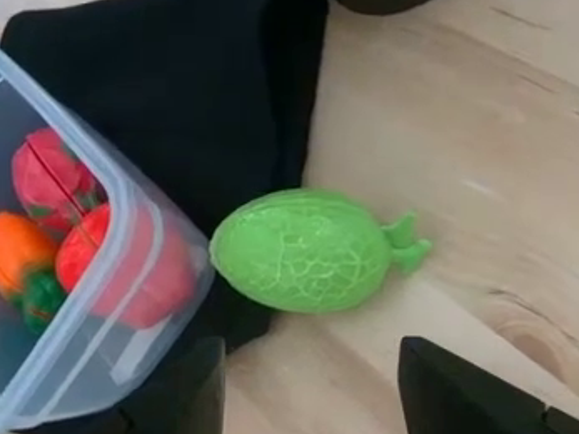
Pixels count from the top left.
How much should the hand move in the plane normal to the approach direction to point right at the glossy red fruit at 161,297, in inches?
Go 2.2 in to the left and 1.4 in down.

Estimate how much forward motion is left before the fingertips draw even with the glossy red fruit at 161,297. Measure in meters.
I'd say 0.108 m.

